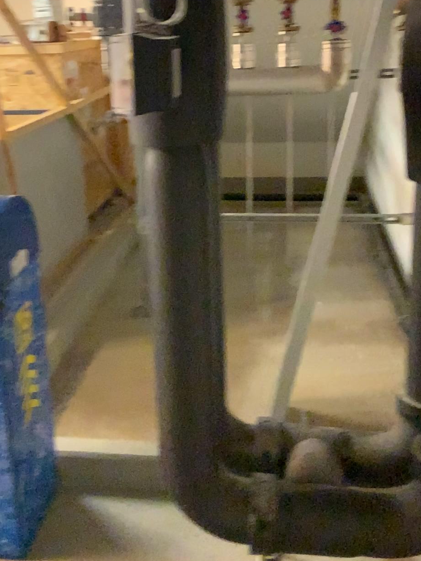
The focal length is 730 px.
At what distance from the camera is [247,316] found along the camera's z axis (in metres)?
3.77

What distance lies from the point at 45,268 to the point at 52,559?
230cm

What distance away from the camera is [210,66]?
1488mm

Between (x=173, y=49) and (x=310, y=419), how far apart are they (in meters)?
1.81

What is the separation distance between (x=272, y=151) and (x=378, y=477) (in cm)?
199

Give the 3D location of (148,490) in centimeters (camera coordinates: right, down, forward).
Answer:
(-21, 71, 253)

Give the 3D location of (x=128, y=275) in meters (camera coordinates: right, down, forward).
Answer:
(-0.50, -0.03, 4.43)

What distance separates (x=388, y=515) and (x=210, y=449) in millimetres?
453

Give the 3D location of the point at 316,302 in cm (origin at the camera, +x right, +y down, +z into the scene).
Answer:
(56, 11, 389)

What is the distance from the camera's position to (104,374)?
3.30m

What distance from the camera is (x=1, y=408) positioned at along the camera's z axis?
212 centimetres

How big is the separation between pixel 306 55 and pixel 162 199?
6.63ft

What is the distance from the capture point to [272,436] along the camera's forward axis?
218cm

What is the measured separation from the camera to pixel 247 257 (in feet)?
13.2

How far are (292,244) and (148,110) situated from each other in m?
2.55

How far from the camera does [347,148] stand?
239 centimetres

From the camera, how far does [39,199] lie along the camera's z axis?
4.25 metres

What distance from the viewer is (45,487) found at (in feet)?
8.05
